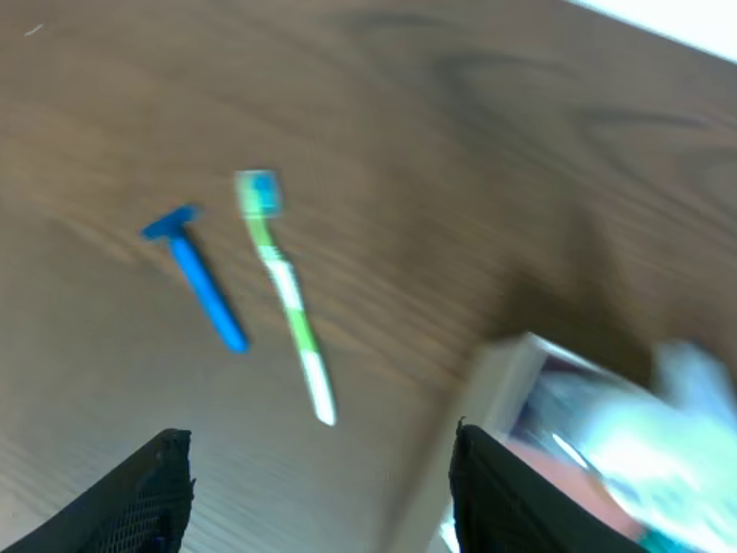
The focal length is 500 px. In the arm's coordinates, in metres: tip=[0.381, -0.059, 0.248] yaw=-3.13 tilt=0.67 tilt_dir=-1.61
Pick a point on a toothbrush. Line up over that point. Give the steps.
Toothbrush: pixel (257, 189)
Where the gripper would land: (293, 404)
Gap right in the picture ≈ -0.029 m
Gap up in the picture ≈ 0.158 m
Picture right, in the arm's axes = (cos(yaw), sin(yaw)) = (cos(-3.13), sin(-3.13)) = (-1.000, -0.012)
Picture up, in the arm's axes = (-sin(yaw), cos(yaw)) = (0.012, -1.000)
Move = gap right · picture right + gap up · picture up = -0.029 · (-1.000, -0.012) + 0.158 · (0.012, -1.000) = (0.031, -0.158) m
Target = tip + move = (0.381, -0.059) + (0.031, -0.158) = (0.412, -0.217) m
Length of the move = √(0.031² + (-0.158)²) = 0.161 m
Lined up before the move (within 0.02 m)? 0.161 ≥ 0.02, so no
